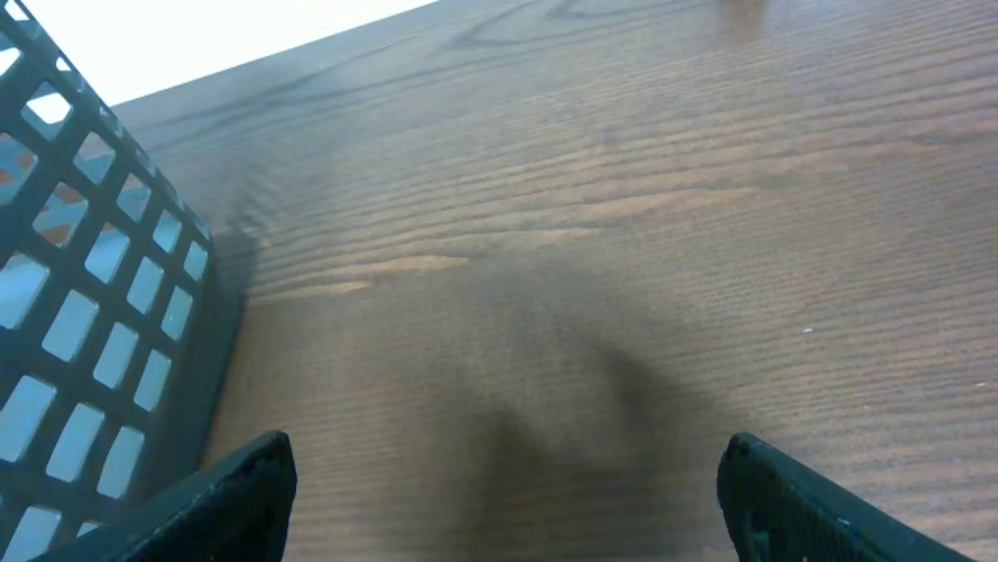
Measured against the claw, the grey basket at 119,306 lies left.
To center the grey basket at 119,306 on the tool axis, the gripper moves 0.157 metres to the left and 0.028 metres down.
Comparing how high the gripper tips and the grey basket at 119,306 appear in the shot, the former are lower.
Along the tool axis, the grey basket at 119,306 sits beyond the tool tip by 0.110 metres.
